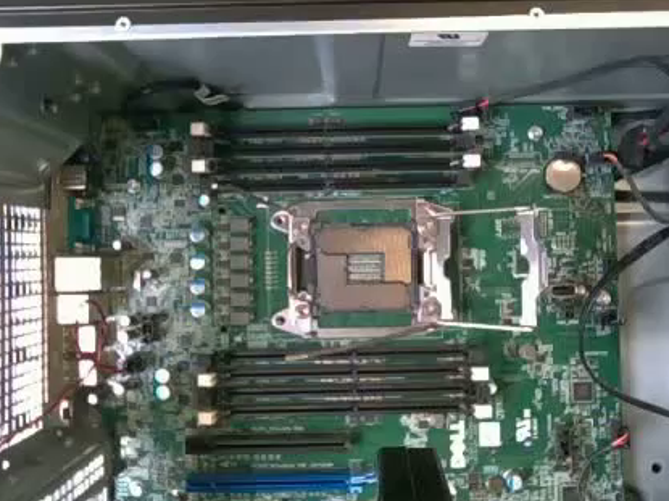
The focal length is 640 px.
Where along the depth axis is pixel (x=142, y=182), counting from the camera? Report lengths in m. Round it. 0.36
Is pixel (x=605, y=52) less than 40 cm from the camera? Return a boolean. True
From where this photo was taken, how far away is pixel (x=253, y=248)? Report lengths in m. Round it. 0.36
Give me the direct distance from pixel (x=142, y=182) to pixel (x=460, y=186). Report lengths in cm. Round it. 18
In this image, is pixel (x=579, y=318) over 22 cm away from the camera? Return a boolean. True
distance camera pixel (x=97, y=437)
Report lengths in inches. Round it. 14
